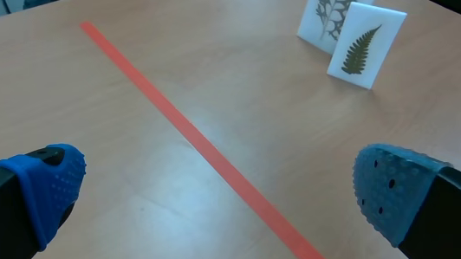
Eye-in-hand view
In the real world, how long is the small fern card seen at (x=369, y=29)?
around 10.6 centimetres
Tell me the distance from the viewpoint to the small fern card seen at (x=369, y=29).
around 42.7 centimetres
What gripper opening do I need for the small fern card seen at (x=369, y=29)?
around 6.3 centimetres
